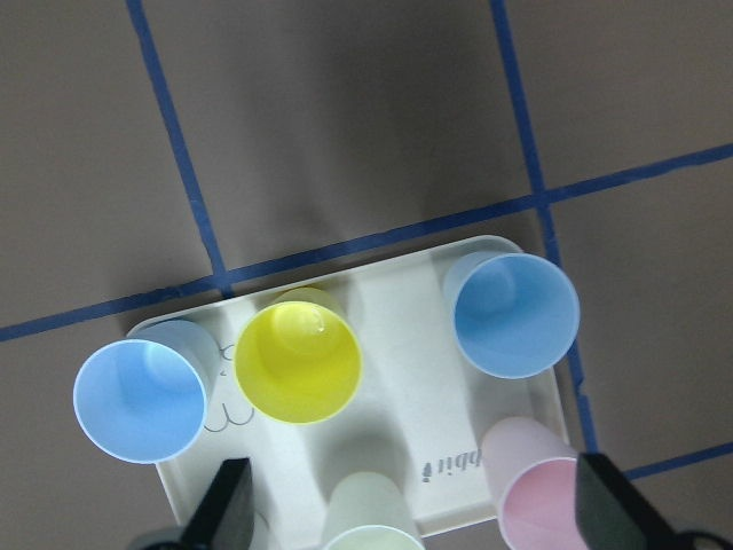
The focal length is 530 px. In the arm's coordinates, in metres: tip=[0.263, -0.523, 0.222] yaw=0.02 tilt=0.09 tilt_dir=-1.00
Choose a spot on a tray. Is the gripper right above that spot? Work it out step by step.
Tray: pixel (416, 418)
Where the gripper would land: (373, 303)
Gap right in the picture ≈ 0.031 m
Gap up in the picture ≈ -0.088 m
Picture right, in the arm's axes = (cos(yaw), sin(yaw)) = (cos(0.02), sin(0.02)) = (1.000, 0.020)
Picture up, in the arm's axes = (-sin(yaw), cos(yaw)) = (-0.020, 1.000)
Move = gap right × picture right + gap up × picture up = 0.031 × (1.000, 0.020) + (-0.088) × (-0.020, 1.000) = (0.033, -0.087) m
Target = tip + move = (0.263, -0.523) + (0.033, -0.087) = (0.296, -0.610) m
Distance to move = √(0.033² + (-0.087)²) = 0.093 m
Lined up (within 0.02 m)? 0.093 ≥ 0.02, so no
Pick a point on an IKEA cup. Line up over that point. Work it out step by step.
IKEA cup: pixel (143, 386)
Where the gripper would land: (373, 303)
Gap right in the picture ≈ -0.153 m
Gap up in the picture ≈ -0.047 m
Picture right, in the arm's axes = (cos(yaw), sin(yaw)) = (cos(0.02), sin(0.02)) = (1.000, 0.020)
Picture up, in the arm's axes = (-sin(yaw), cos(yaw)) = (-0.020, 1.000)
Move = gap right × picture right + gap up × picture up = -0.153 × (1.000, 0.020) + (-0.047) × (-0.020, 1.000) = (-0.152, -0.050) m
Target = tip + move = (0.263, -0.523) + (-0.152, -0.050) = (0.111, -0.573) m
Distance to move = √((-0.152)² + (-0.050)²) = 0.160 m
Already lined up (within 0.02 m)? 0.160 ≥ 0.02, so no
